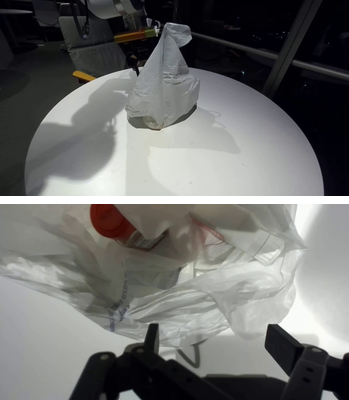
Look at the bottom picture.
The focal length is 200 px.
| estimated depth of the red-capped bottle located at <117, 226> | 19.3 cm |
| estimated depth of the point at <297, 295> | 25.7 cm |
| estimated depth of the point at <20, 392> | 43.3 cm |
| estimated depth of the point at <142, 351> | 11.4 cm |
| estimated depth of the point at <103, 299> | 23.0 cm |
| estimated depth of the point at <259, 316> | 26.1 cm |
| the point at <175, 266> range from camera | 26.5 cm |
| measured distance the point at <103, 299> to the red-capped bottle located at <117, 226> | 8.3 cm |
